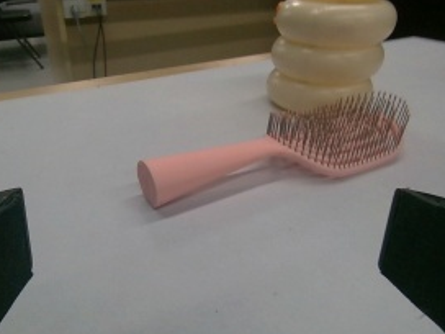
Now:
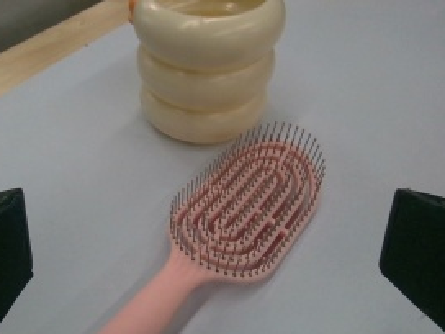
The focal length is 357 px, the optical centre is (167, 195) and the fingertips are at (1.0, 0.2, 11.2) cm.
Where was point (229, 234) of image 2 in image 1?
[312, 146]
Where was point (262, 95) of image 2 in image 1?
[368, 84]
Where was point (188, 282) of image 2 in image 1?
[269, 148]
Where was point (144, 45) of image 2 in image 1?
[282, 32]
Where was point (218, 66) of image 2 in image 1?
[333, 41]
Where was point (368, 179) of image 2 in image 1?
out of view
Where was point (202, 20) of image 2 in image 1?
[328, 7]
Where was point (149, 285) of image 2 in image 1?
[239, 143]
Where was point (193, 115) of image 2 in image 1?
[306, 87]
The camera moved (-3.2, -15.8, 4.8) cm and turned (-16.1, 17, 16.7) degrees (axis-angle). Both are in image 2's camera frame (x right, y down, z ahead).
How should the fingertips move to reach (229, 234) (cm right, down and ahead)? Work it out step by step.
Same point in image 1: (312, 146)
Lens distortion: small
Without the rotation = (312, 146) rotated by (16.1, -17, -16.7) degrees = (172, 18)
Disparity in y = 18 - 234 = -216 px
Pixels from centre = 18 - 195 = -177 px
Depth = (focal length * move down - pixels from centre * move ahead) / disparity = (357 * (-15.8) - (-177) * 4.8) / (-216) = (-5640.6 - (-849.6)) / (-216) = -4791 / (-216) = 22.2 cm
Right of the camera = (x - centre x) * depth / focal length = (229 - 167) * 22.2 / 357 = 3.9 cm
Down from the camera = (y - centre y) * depth / focal length = (234 - 195) * 22.2 / 357 = 2.4 cm
Offset = (right, down, depth) - fingertips = (3.9, 2.4, 22.2) - (1.0, 0.2, 11.2) = (2.9, 2.2, 11.0) cm
Is that point where the fingertips would close? no
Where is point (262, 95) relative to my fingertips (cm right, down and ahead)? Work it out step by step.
Same point in image 1: (368, 84)
Lens distortion: small
Without the rotation = (368, 84) rotated by (16.1, -17, -16.7) degrees = (210, -63)
Disparity in y = -63 - 95 = -158 px
Pixels from centre = -63 - 195 = -258 px
Depth = (focal length * move down - pixels from centre * move ahead) / disparity = (357 * (-15.8) - (-258) * 4.8) / (-158) = (-5640.6 - (-1238.4)) / (-158) = -4402.2 / (-158) = 27.9 cm
Right of the camera = (x - centre x) * depth / focal length = (262 - 167) * 27.9 / 357 = 7.4 cm
Down from the camera = (y - centre y) * depth / focal length = (95 - 195) * 27.9 / 357 = -7.8 cm
Offset = (right, down, depth) - fingertips = (7.4, -7.8, 27.9) - (1.0, 0.2, 11.2) = (6.4, -8.0, 16.7) cm
Is that point where the fingertips would close? no
